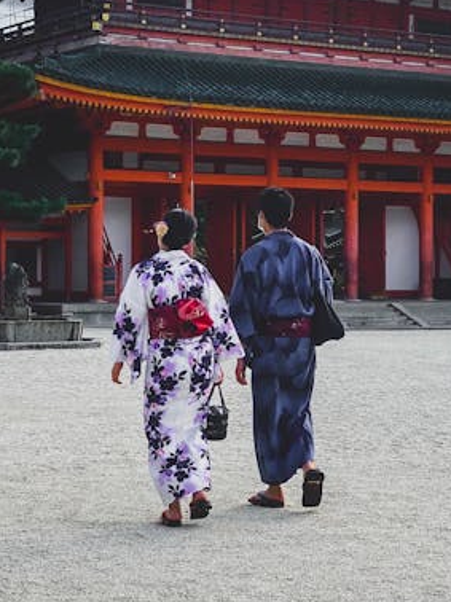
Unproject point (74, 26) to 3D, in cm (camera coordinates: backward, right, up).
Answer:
(-3154, -357, 648)

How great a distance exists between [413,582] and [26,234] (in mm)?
25351

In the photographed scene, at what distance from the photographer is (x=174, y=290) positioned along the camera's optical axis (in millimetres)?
7616

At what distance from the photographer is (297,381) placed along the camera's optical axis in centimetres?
785

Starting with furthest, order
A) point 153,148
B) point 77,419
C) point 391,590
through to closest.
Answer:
point 153,148, point 77,419, point 391,590

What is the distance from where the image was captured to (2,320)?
21955 millimetres

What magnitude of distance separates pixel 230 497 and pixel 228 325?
3.85ft

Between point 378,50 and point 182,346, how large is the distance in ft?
90.5

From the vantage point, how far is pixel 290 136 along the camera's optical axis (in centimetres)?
3257

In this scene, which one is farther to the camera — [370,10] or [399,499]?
[370,10]

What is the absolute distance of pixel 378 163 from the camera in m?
33.4

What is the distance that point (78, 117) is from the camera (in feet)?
97.9

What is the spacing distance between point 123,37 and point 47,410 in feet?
63.8

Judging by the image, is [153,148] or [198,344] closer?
[198,344]

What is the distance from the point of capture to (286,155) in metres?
32.4

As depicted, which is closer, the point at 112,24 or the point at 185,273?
the point at 185,273

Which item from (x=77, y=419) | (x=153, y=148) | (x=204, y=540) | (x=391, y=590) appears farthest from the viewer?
(x=153, y=148)

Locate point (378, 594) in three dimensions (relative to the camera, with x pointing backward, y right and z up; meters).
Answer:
(-5.77, 0.65, -1.25)

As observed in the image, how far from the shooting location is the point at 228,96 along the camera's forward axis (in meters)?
30.0

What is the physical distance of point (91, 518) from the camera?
753cm

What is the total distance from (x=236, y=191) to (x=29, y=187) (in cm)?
564

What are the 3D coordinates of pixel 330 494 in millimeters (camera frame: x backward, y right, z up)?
(-8307, 646, -1189)

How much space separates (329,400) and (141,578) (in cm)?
777
